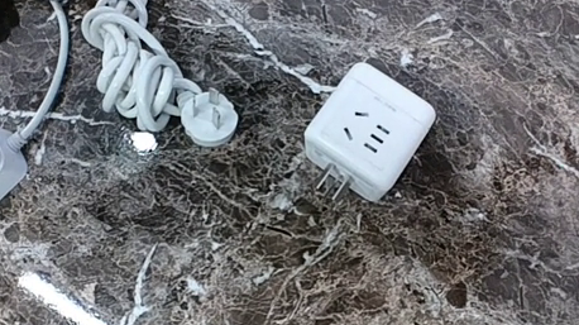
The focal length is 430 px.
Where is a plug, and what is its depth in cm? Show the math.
Position in the image: (372, 124)
Endpoints: (320, 110), (404, 166)
Span in the image = sqrt((404 - 320)^2 + (166 - 110)^2) = 101 px
Actual span: about 5.5 cm
Distance = focal length * actual span / span in the image = 430 * 5.5 / 101 = 23.4 cm
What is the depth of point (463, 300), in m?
0.26
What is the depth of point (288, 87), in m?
0.30
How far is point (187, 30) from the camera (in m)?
0.31
